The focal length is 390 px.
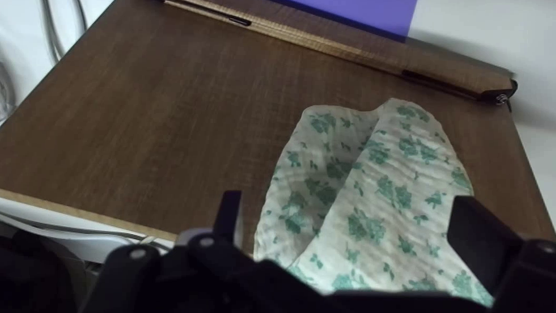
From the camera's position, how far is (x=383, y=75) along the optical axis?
375mm

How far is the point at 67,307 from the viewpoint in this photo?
0.571 m

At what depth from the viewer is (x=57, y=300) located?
555 millimetres

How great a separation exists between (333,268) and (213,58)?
20.4 cm

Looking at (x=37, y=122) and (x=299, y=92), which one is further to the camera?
(x=299, y=92)

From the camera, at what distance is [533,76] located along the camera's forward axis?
1.358 ft

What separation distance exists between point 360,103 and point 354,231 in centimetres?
14.5

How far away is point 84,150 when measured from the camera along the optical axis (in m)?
0.243

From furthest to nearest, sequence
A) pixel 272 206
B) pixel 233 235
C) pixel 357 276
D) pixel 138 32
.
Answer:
pixel 138 32 → pixel 272 206 → pixel 357 276 → pixel 233 235

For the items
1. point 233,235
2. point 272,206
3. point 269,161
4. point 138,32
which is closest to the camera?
point 233,235

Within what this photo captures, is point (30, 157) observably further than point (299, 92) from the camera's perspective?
No

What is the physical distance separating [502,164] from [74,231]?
528 mm

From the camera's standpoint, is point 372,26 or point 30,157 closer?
point 30,157

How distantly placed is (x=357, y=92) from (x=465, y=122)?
0.107 meters

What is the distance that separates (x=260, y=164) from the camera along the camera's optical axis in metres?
0.271

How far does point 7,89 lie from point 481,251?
0.503m

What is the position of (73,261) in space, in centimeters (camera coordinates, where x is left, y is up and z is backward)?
(30.7, -15.8, -57.7)

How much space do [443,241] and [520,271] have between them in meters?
0.147

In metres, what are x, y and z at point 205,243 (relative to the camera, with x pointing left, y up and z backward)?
(0.021, -0.026, -0.113)

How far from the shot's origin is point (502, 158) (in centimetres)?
34.0

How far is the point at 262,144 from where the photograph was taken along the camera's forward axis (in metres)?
0.284

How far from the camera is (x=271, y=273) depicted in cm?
9.3

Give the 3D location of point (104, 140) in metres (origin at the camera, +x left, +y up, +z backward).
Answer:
(0.113, 0.011, -0.252)
